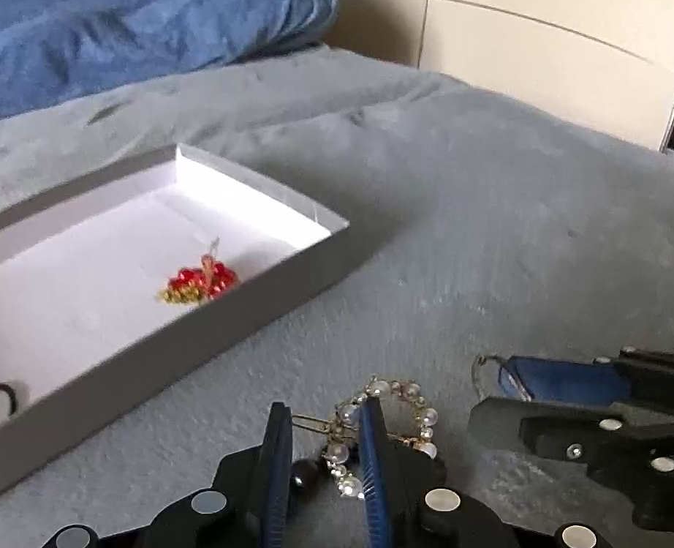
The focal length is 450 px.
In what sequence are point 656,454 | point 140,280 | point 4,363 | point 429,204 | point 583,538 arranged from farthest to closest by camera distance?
point 429,204 > point 140,280 > point 4,363 > point 656,454 > point 583,538

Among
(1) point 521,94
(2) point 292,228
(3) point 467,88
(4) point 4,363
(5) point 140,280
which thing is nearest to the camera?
(4) point 4,363

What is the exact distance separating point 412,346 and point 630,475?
5.70 inches

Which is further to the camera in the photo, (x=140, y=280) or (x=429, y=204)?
(x=429, y=204)

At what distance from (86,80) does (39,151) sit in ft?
1.41

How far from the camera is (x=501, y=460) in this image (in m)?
0.18

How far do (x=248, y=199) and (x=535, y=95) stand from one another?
1.23 m

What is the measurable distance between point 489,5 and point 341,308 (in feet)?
4.51

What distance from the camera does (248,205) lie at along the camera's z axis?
32.1cm

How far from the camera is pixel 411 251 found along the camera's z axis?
0.31 meters

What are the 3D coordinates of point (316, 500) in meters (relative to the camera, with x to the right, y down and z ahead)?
(-0.008, 0.088, 0.159)

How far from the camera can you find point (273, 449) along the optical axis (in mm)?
95

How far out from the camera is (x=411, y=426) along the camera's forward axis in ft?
0.56

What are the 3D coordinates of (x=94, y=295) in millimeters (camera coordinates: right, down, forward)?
(-146, 11, 243)

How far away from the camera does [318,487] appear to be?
6.44 inches

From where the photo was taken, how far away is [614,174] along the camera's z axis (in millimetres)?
495

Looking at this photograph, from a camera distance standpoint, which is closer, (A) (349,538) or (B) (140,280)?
(A) (349,538)

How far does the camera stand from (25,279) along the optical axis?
25.0 cm

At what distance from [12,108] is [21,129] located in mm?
243

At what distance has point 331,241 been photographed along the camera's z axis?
0.811ft

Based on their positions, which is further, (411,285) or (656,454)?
(411,285)

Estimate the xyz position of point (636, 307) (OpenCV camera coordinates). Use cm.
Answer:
(22.2, 2.1, 28.0)

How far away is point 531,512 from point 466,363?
0.09 m
